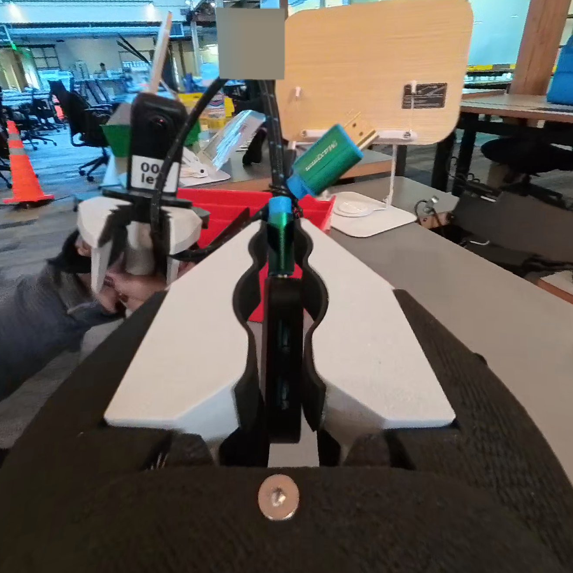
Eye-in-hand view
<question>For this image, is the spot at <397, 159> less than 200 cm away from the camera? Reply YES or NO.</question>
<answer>YES</answer>
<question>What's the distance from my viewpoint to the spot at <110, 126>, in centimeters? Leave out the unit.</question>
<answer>104.2</answer>
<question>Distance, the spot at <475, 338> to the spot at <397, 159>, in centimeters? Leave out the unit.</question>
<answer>69.2</answer>
